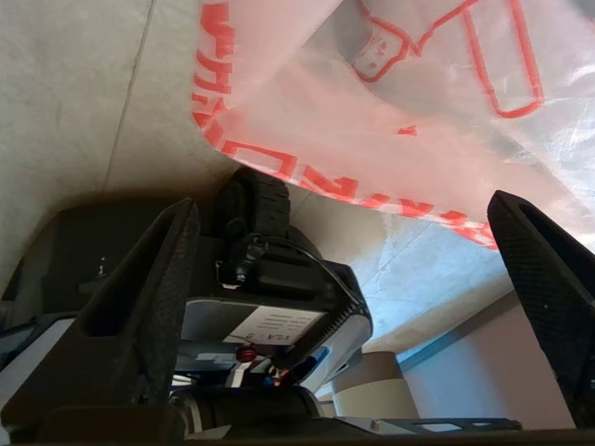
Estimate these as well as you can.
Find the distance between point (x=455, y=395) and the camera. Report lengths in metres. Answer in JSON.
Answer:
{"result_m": 1.238}
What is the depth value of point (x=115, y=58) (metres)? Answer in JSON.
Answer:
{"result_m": 0.451}
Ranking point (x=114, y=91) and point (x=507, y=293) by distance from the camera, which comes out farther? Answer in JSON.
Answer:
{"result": "point (x=507, y=293)"}
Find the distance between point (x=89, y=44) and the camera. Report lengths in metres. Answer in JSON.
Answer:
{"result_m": 0.435}
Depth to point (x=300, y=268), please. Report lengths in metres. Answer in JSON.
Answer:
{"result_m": 0.482}
